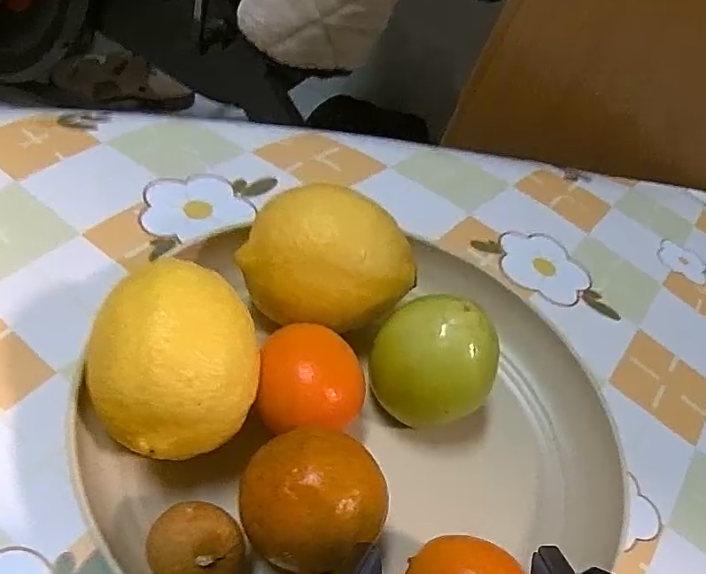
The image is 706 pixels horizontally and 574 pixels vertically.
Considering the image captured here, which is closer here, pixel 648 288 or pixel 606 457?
pixel 606 457

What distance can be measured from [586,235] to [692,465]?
163 millimetres

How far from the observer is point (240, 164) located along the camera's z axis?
1.137ft

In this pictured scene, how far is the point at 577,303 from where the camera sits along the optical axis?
33.4cm

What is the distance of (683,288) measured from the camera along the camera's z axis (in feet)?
1.242

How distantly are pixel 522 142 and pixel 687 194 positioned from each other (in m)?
0.157

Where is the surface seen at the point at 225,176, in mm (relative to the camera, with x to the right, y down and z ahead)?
(-66, -58, 335)

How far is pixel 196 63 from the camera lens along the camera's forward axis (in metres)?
0.987

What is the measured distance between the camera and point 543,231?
37.5 centimetres

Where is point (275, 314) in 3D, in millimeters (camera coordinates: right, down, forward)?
(-28, 9, 240)

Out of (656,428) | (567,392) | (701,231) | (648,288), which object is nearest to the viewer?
(567,392)

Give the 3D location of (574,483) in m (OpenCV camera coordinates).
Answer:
(0.084, 0.073, 0.233)

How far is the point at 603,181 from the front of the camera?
461 mm

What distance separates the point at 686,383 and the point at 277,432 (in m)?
0.223

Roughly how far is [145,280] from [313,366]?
6.0cm

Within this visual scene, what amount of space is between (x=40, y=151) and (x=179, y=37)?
0.726 metres

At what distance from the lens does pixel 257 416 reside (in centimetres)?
22.8

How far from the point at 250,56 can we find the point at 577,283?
0.744 metres

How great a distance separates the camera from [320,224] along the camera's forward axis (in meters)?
0.234

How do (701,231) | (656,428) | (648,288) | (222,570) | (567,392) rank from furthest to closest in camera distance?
(701,231), (648,288), (656,428), (567,392), (222,570)

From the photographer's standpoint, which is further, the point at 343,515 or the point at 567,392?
the point at 567,392

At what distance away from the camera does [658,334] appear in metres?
0.336

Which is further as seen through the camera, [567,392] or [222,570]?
[567,392]
